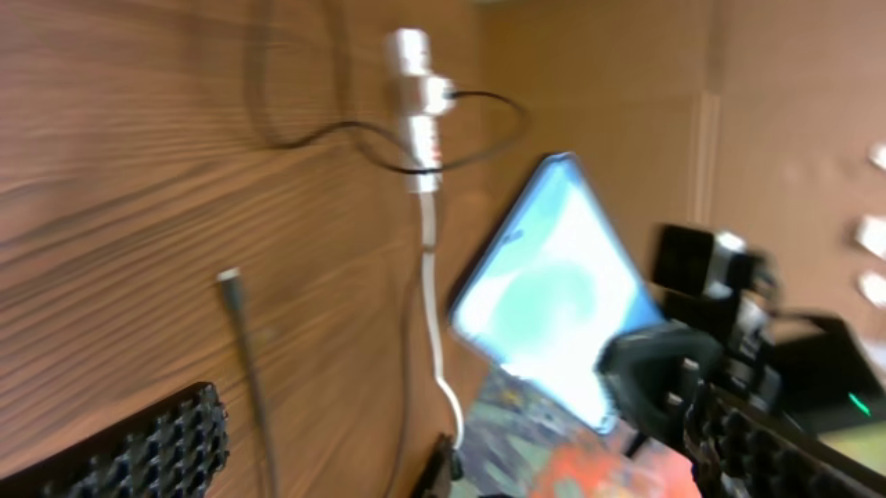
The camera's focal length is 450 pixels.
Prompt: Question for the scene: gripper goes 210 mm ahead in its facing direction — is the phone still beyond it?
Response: No

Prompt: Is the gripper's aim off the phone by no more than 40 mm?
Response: No

